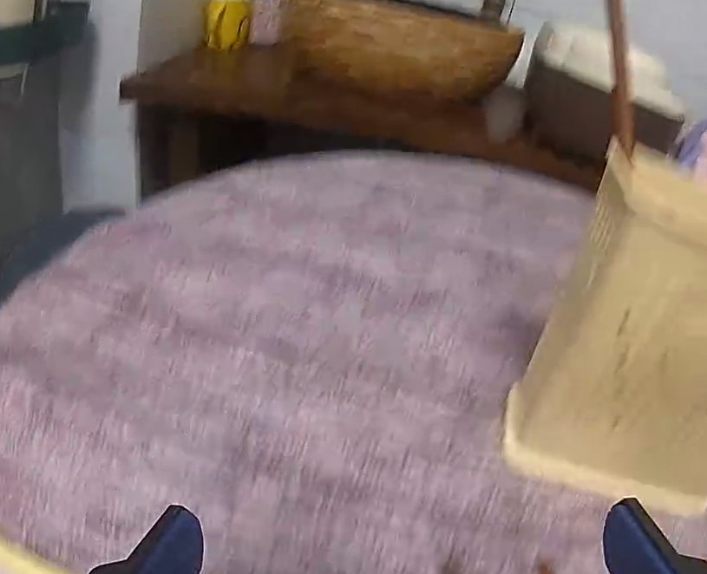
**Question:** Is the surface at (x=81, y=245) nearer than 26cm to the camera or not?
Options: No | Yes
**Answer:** No

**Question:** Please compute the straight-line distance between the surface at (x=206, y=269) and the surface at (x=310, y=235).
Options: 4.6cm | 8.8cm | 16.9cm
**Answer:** 8.8cm

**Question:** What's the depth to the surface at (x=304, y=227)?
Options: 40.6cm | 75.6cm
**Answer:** 40.6cm

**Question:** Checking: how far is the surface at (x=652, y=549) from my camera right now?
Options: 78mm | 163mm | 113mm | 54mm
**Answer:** 78mm

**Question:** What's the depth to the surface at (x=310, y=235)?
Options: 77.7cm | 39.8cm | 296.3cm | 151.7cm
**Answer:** 39.8cm

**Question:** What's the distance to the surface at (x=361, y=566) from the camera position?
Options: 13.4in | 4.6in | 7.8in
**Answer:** 7.8in

